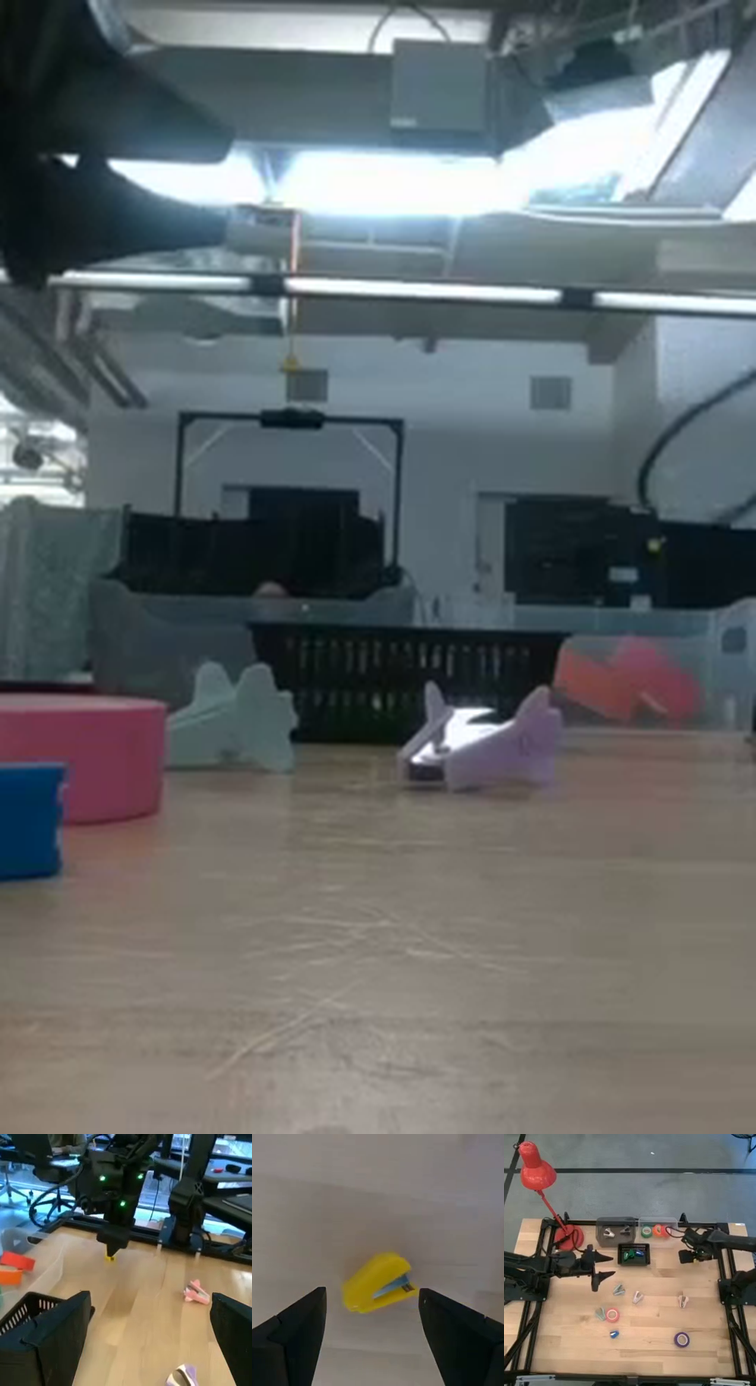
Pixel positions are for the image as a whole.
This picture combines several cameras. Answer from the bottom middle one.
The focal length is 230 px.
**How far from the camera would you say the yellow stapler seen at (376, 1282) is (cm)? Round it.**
12 cm

